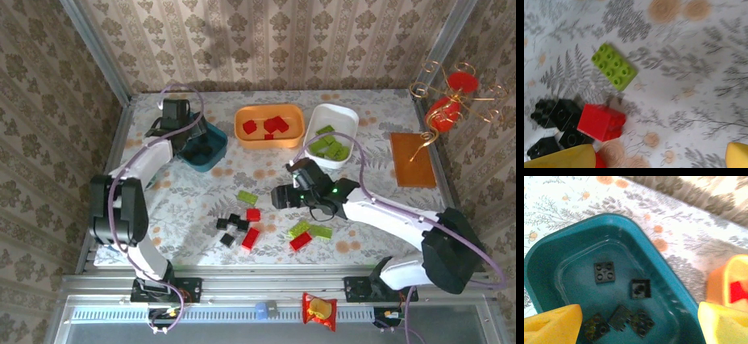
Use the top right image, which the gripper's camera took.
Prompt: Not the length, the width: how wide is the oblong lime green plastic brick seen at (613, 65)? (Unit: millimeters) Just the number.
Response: 33

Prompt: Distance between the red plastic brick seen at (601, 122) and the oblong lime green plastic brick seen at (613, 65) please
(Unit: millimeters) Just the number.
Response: 71

